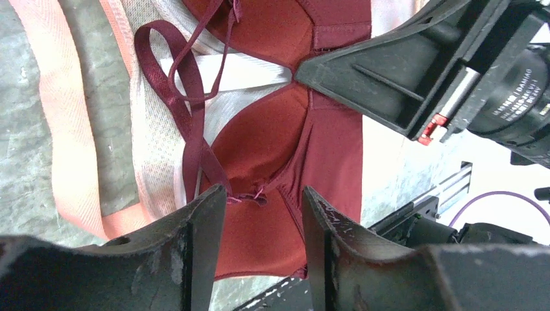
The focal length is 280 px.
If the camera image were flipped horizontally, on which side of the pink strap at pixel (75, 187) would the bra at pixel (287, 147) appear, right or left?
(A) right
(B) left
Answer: B
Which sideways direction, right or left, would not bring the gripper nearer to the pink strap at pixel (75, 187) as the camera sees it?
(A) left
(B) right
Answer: B
